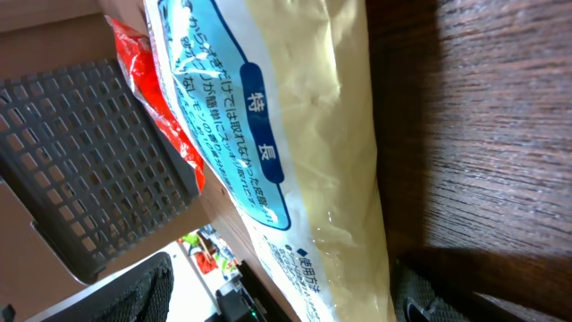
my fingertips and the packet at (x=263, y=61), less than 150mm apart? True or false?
true
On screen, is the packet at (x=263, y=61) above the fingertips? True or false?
true
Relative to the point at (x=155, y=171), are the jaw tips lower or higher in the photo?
lower
